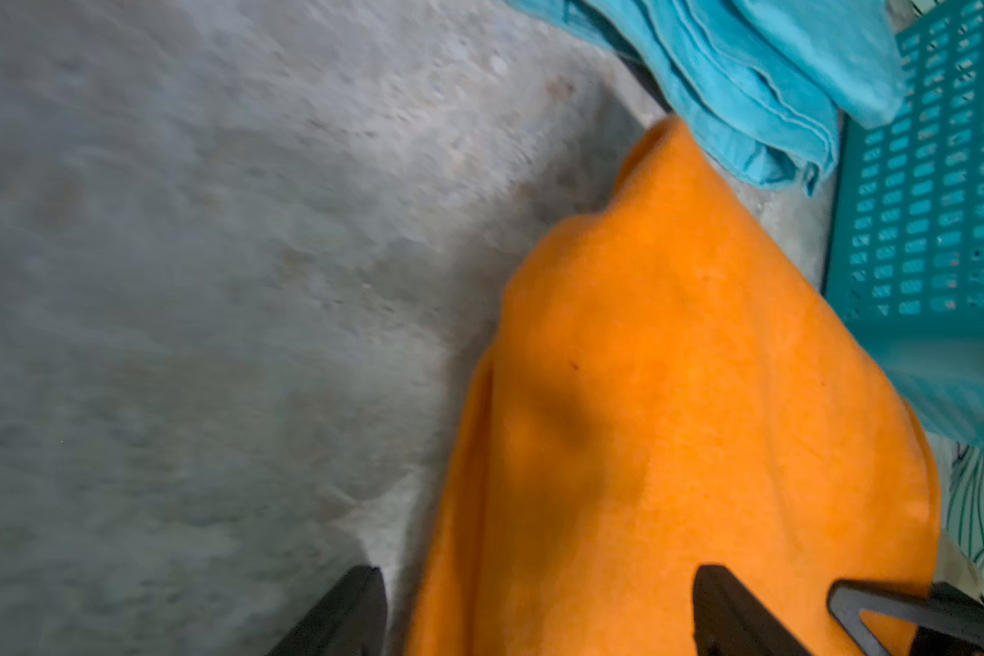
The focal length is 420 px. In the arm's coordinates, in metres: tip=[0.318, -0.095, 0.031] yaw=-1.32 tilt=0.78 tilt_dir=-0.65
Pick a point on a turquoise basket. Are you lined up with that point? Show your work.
Turquoise basket: at (971, 196)
Where the gripper would land if lowered vertically: (539, 580)
Error right in the image ~ 0.233 m
Error up in the image ~ 0.114 m
Image right, in the arm's axes = (cos(yaw), sin(yaw)) = (cos(-1.32), sin(-1.32)) = (0.248, -0.969)
Image up, in the arm's axes = (-sin(yaw), cos(yaw)) = (0.969, 0.248)
Move = error right * image right + error up * image up = 0.233 * (0.248, -0.969) + 0.114 * (0.969, 0.248) = (0.168, -0.198) m
Target = tip + move = (0.318, -0.095) + (0.168, -0.198) = (0.486, -0.293) m
Distance to move = sqrt(0.168**2 + (-0.198)**2) = 0.260 m
Lined up (within 0.02 m)? 0.260 >= 0.02, so no
